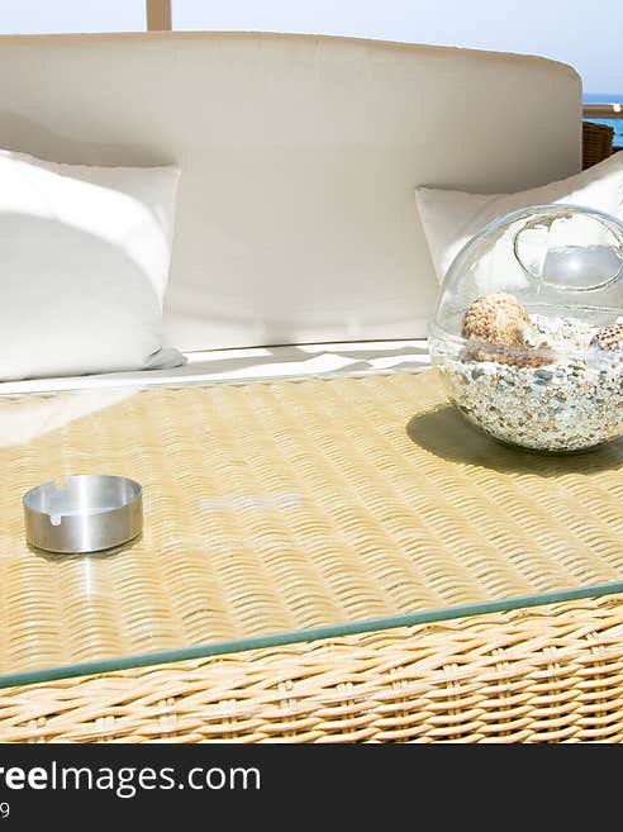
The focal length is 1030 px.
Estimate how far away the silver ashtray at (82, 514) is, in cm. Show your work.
Endpoints: (23, 518), (143, 510)
Physical size ≈ 10.1 cm
Size in the image = √((143 - 23)² + (518 - 510)²) = 120 px
Depth = focal length × physical size / size in the image = 1030 × 10.1 / 120 = 86.7 cm
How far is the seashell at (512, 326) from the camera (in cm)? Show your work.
Endpoints: (464, 353), (552, 353)
Physical size ≈ 9.0 cm
Size in the image = 552 - 464 = 88 px
Depth = focal length × physical size / size in the image = 1030 × 9.0 / 88 = 105.3 cm
